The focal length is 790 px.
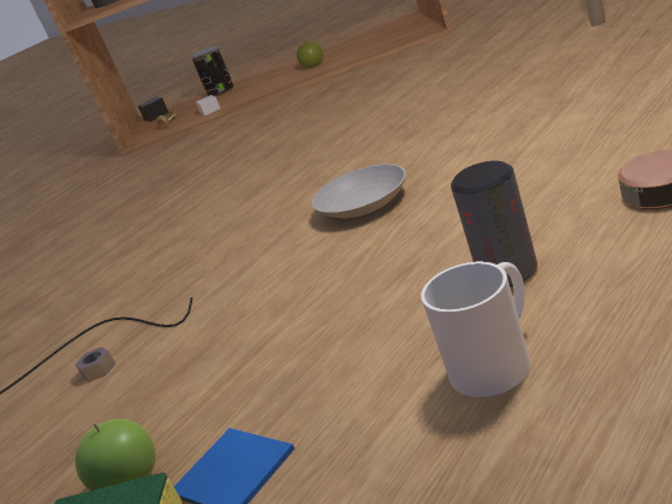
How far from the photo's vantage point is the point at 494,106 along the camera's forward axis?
132.7 cm

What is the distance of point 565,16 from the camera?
5.409 feet

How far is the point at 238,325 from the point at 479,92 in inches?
27.42

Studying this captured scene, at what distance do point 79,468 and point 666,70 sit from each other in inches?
39.61

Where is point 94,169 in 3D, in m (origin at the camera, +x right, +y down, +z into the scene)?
(-0.566, -0.194, 1.870)

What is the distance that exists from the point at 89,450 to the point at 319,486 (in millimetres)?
217

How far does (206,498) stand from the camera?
0.70 m

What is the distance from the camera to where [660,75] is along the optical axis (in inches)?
47.26

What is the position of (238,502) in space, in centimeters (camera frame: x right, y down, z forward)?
(-8.4, 21.6, 67.9)

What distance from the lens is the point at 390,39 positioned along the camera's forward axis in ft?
6.40

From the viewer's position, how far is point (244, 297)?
1.03 metres

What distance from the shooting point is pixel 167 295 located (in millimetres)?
1114

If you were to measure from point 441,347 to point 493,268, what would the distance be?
8.4cm

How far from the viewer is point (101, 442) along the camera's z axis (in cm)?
72.3

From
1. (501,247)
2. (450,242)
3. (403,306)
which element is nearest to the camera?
(501,247)

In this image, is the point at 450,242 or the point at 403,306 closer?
the point at 403,306

